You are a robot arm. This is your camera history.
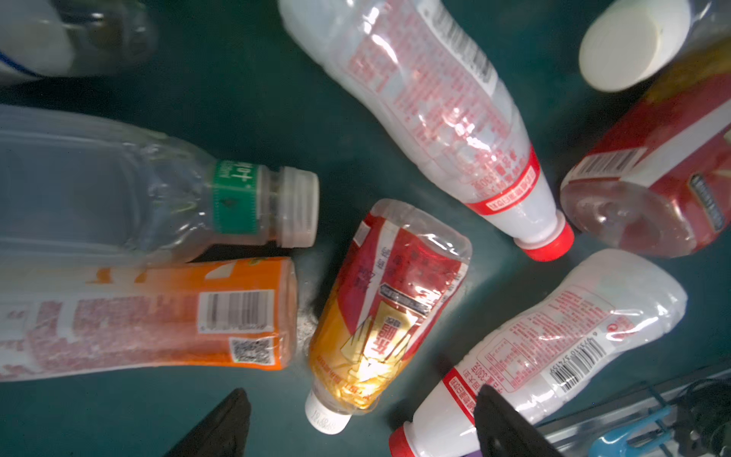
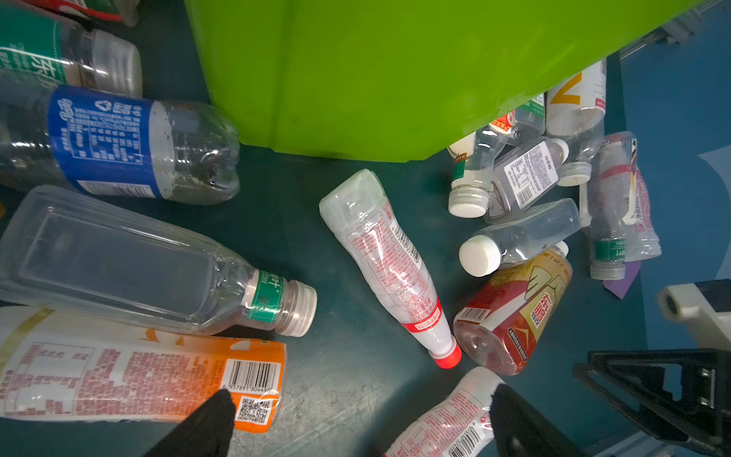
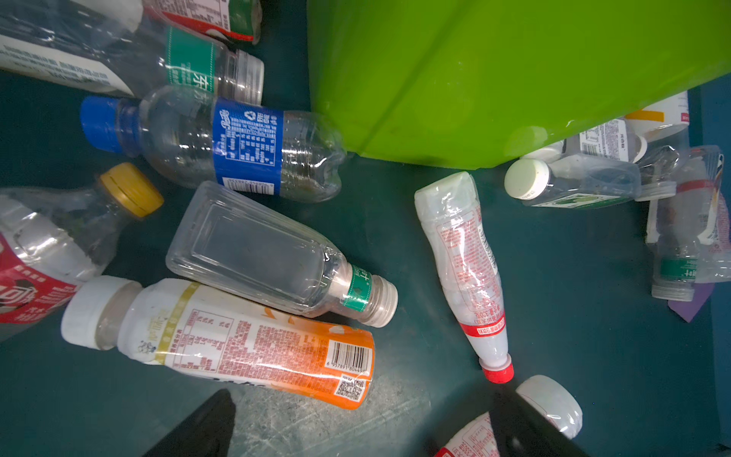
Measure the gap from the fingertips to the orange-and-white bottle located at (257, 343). about 92 millimeters
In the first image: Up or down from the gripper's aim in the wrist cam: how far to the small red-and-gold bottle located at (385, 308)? 9 millimeters up
